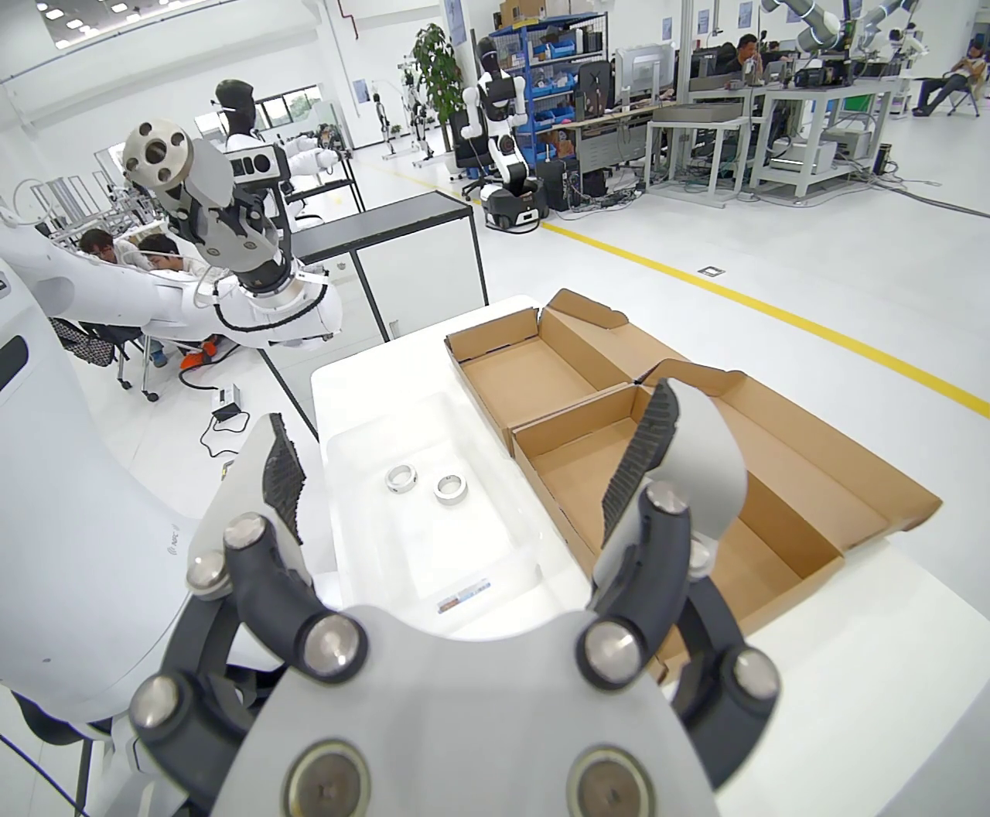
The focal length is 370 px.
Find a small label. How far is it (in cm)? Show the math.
Pixel: (483, 586)
Edges: (437, 609), (490, 582)
Size in the image = √((490 - 437)² + (609 - 582)²) = 59 px
Actual size ≈ 6.8 cm
Distance from the camera = focal length × actual size / size in the image = 370 × 6.8 / 59 = 42.6 cm
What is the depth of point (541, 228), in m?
3.632
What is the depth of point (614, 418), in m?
0.598
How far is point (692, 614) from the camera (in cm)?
7.1
